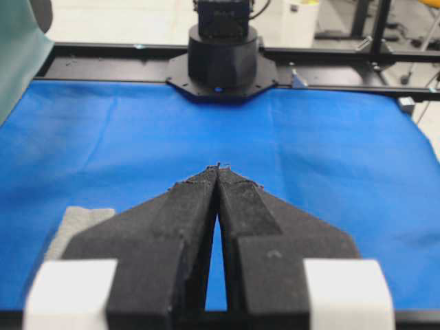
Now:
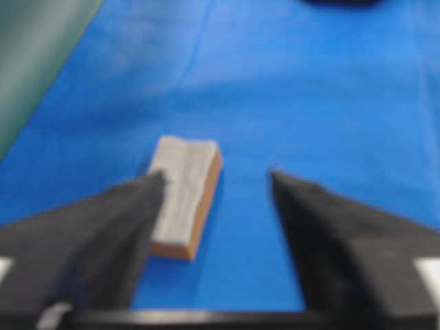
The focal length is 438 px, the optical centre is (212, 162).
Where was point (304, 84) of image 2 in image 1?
[188, 163]
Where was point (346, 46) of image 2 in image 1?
[222, 134]
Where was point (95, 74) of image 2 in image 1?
[10, 162]
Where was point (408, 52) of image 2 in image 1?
[269, 137]
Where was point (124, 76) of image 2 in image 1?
[37, 162]
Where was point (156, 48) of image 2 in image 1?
[65, 139]
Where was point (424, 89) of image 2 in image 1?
[280, 163]
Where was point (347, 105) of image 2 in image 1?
hidden
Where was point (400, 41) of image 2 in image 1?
[263, 129]
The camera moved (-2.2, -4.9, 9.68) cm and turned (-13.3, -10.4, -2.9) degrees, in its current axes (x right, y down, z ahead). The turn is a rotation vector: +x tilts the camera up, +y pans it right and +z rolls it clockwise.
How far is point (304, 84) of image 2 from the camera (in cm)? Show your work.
Same point in image 1: (188, 163)
Lens distortion: small
With the camera's turn undone = (188, 163) rotated by (13.3, 10.4, 2.9) degrees = (271, 60)
Shift in x = 271 - 304 = -33 px
Pixels from centre = 271 - 212 = 59 px
Depth = (focal length × move right - pixels from centre × move ahead) / shift = (438 × (-2.2) - 59 × 9.68) / (-33) = (-963.6 - 571.12) / (-33) = -1534.72 / (-33) = 46.5 cm
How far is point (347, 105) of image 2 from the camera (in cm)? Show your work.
Same point in image 1: hidden, so can't triangulate
Depth ≈ 44.8 cm
